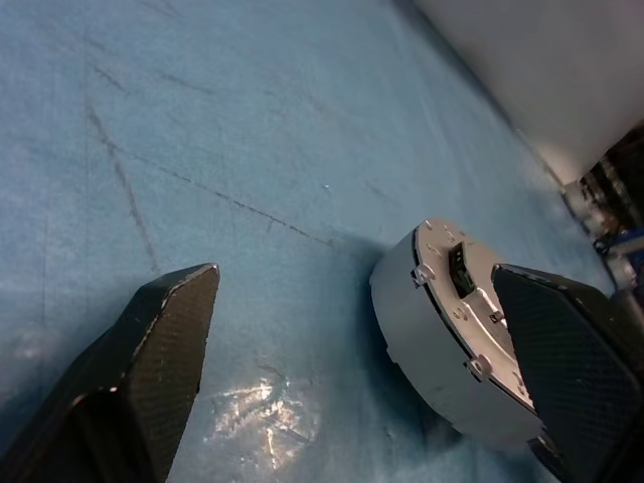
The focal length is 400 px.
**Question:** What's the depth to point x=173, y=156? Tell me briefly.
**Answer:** Maybe 13.3 cm.

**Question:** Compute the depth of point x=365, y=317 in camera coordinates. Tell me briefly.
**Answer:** Maybe 17.1 cm.

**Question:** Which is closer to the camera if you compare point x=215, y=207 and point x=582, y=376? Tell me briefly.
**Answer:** That would be point x=582, y=376.

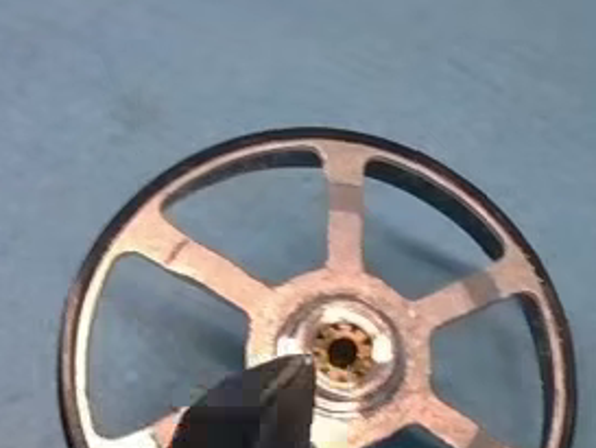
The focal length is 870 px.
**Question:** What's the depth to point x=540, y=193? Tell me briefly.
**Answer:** Maybe 21.4 cm.

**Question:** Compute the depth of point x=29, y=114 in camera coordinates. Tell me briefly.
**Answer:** Maybe 23.3 cm.

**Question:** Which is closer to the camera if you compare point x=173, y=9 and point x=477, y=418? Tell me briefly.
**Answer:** That would be point x=477, y=418.

